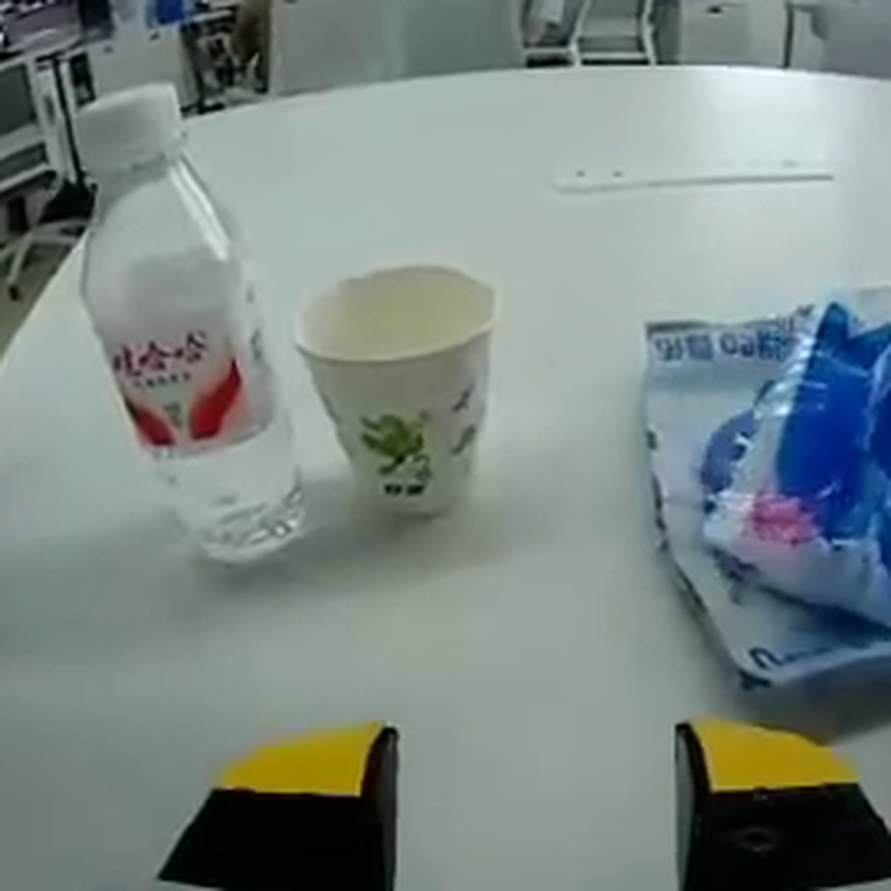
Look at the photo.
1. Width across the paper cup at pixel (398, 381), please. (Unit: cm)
Probably around 6.1 centimetres.
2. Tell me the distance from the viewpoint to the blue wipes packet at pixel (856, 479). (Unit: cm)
22.8 centimetres, roughly.
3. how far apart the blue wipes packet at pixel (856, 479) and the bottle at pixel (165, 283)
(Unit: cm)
Looks like 23.8 centimetres.
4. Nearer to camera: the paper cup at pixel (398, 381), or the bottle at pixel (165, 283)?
The bottle is in front.
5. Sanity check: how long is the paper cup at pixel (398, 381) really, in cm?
I'd guess 9.5 centimetres.
